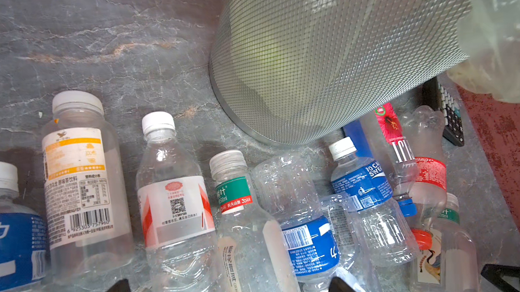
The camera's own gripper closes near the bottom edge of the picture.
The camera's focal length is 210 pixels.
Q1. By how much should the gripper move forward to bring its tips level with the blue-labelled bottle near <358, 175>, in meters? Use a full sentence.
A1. Only counting the approach direction, the blue-labelled bottle near <358, 175> is forward of the fingertip plane by 0.180 meters.

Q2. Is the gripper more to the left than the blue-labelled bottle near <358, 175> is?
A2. yes

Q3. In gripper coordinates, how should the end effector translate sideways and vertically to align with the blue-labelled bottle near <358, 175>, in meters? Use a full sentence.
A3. To center the blue-labelled bottle near <358, 175> on the tool axis, the gripper moves 0.169 meters right and 0.043 meters down.

